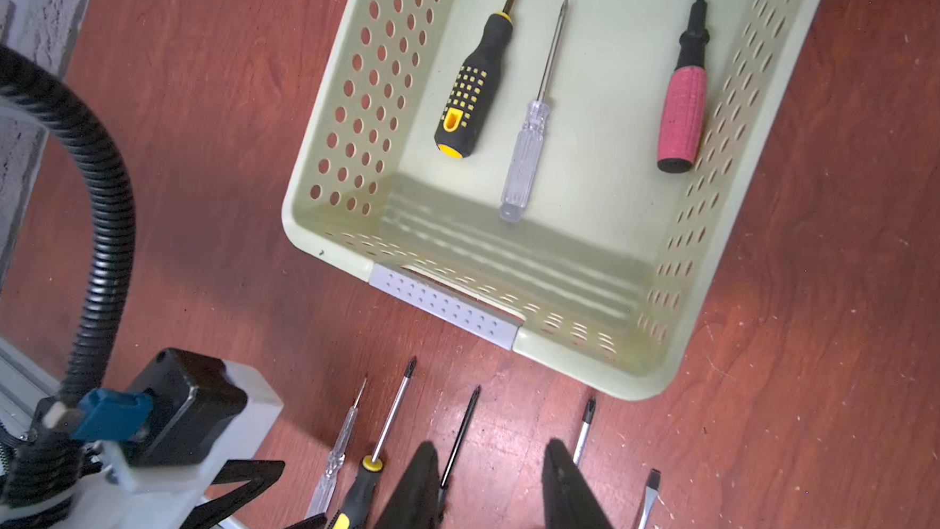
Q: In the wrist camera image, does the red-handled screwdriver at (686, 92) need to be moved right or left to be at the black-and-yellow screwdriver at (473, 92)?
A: Left
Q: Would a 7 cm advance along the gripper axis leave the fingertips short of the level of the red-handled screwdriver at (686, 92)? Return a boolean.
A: True
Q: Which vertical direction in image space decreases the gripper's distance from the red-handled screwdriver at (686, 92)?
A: Up
